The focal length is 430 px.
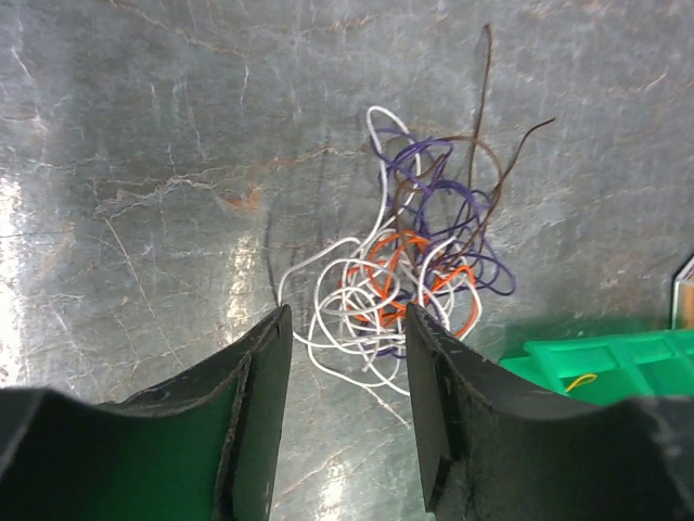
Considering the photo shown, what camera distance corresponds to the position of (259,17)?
0.181 m

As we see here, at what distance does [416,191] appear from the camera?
0.824 ft

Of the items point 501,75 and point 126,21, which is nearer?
point 126,21

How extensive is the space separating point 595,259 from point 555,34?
202 millimetres

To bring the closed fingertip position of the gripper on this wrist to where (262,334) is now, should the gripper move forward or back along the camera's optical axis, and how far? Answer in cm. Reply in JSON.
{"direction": "back", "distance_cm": 3.3}

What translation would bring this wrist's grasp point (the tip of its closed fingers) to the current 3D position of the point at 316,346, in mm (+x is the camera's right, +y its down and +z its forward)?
(-19, 28, 88)

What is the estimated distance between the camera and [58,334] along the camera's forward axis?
0.170 m

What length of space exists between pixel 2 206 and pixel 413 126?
0.190 metres

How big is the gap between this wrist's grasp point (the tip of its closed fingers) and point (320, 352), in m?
0.100

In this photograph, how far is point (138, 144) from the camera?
0.168 meters

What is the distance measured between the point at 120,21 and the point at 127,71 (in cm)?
1.7

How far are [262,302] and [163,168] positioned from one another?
0.079 metres

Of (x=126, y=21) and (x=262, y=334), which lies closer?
(x=262, y=334)

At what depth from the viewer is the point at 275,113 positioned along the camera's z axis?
0.195 meters

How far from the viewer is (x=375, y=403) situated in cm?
27.8

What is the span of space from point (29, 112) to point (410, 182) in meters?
0.177

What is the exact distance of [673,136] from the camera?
407 mm

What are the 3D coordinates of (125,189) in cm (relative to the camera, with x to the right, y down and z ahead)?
(-9.2, -2.9, 17.0)

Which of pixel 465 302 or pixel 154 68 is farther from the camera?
pixel 465 302

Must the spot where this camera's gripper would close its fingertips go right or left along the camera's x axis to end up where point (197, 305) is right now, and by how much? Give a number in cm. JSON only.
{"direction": "left", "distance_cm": 7.0}

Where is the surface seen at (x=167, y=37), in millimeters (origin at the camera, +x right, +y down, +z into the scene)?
(-73, -87, 164)

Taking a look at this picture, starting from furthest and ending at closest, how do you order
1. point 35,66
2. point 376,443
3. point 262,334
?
1. point 376,443
2. point 35,66
3. point 262,334

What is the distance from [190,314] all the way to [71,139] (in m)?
0.086

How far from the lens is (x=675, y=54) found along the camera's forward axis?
37.1cm

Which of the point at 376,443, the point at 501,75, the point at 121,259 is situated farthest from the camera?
the point at 376,443

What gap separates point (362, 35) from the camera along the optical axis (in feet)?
0.683

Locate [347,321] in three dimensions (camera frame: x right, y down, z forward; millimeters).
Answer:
(-4, 35, 244)
